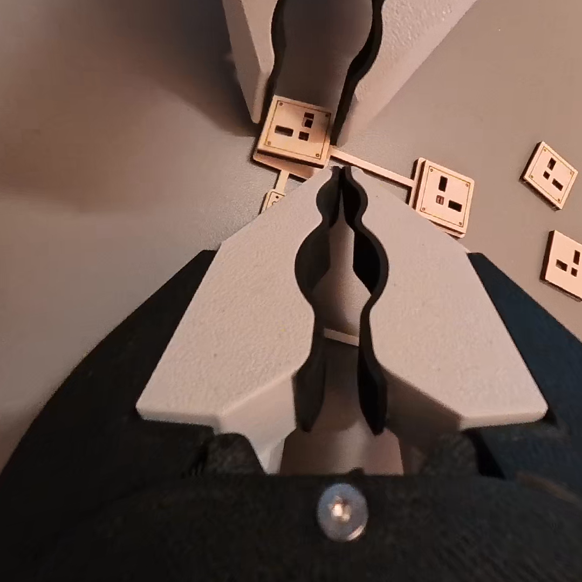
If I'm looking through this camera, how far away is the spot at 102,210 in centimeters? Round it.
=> Maybe 13 cm.
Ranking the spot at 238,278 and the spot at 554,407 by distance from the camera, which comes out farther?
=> The spot at 238,278 is the farther one.
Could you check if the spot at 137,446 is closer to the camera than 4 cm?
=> No.
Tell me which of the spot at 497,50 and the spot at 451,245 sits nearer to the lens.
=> That would be the spot at 451,245.
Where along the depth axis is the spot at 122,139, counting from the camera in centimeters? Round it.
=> 13 cm from the camera.
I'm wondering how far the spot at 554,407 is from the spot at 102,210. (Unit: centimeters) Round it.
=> They're about 12 cm apart.
